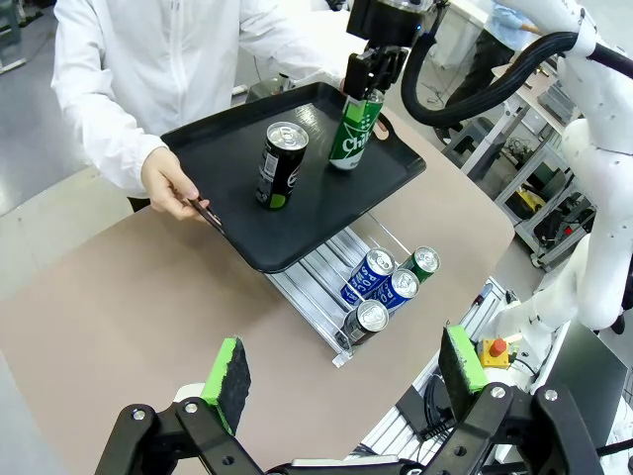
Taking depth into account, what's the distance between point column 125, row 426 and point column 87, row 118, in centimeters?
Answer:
Looks like 56 centimeters.
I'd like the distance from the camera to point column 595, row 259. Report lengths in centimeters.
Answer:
54 centimeters, roughly.
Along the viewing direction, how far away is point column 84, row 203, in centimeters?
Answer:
About 152 centimeters from the camera.
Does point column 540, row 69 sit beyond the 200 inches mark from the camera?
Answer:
nope
